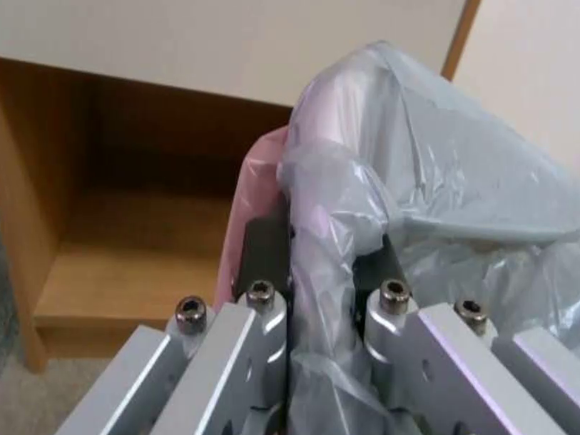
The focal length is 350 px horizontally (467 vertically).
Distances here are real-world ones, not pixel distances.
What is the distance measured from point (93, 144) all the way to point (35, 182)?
212 millimetres

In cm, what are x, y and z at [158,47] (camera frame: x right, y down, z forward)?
(-9.7, -9.4, 24.8)

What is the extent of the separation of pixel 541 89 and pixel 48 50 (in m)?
0.85

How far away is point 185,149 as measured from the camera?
1.933 ft

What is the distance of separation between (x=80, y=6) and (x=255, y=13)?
12.1cm

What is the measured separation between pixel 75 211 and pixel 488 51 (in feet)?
2.42

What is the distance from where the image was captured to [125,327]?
380 mm

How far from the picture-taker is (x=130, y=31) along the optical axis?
24.0cm

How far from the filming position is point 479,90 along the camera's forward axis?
2.310 feet

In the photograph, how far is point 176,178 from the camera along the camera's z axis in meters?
0.55

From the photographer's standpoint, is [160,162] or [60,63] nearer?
[60,63]

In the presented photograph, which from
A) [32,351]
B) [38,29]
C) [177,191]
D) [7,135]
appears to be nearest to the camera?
[38,29]

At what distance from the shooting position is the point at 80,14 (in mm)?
229

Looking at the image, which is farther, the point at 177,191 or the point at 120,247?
the point at 177,191

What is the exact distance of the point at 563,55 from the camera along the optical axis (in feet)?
2.29

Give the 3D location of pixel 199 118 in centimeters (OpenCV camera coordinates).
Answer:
(-15.2, -12.5, 57.2)

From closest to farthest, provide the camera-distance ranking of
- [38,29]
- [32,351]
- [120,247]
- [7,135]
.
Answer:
[38,29] → [7,135] → [32,351] → [120,247]

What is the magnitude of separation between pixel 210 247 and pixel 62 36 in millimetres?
268

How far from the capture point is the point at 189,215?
0.49 m

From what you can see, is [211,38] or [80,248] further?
[80,248]

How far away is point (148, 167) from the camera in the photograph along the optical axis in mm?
544

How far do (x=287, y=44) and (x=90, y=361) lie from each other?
0.35 m

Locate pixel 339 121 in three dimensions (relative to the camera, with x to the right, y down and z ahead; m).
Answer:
(0.019, -0.028, 0.136)
